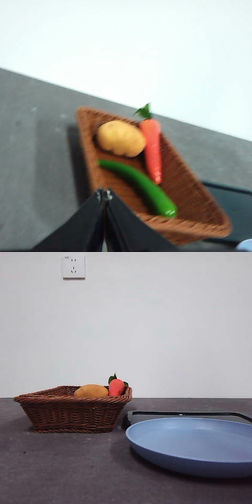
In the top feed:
The brown wicker basket at [196, 205]: offset from the fingertips, in the hand frame, in cm? Answer: right 14.0, then down 16.4, then forward 24.1
Give the horizontal offset in the image from the fingertips to the yellow-orange fruit at [121, 138]. In cm, please. Answer: right 3.0
How far past the fingertips, in the pointing direction, is the yellow-orange fruit at [121, 138], in cm? Just the number. Answer: 34.7
How far sideways must you move the gripper to be aligned with the dark green pepper at [139, 185], in cm? Answer: right 5.5
Quick one: depth of the dark green pepper at [139, 185], in cm? Just the number. Answer: 43.2
